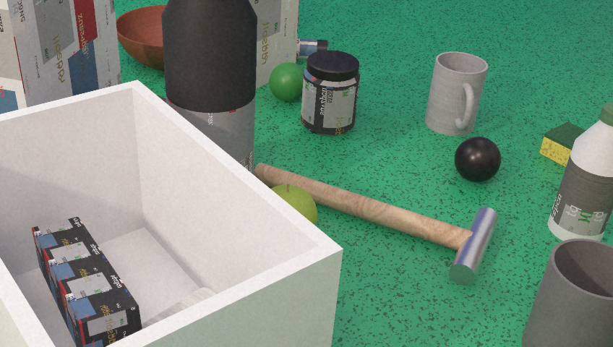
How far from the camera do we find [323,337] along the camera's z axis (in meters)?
0.500

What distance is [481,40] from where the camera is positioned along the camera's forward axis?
1237mm

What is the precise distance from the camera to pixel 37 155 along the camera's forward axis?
60.6 centimetres

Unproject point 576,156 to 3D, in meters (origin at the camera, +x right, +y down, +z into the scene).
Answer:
(0.286, -0.018, 0.716)

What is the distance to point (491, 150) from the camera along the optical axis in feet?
2.674

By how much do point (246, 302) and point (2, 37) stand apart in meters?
0.389

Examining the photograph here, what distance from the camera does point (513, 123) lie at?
98.1 centimetres

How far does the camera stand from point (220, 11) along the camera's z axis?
59.2 centimetres

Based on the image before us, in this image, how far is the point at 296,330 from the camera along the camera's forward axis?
47.2 centimetres

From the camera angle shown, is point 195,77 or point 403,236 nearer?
point 195,77

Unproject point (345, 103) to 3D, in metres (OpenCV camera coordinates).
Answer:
(0.051, -0.092, 0.889)

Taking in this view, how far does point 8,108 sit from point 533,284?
56.3cm

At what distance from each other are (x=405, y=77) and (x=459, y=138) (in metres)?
0.191

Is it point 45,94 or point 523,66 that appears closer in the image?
point 45,94

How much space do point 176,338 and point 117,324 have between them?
0.339 ft

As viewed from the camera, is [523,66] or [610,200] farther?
[523,66]

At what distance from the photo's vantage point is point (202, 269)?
637 millimetres
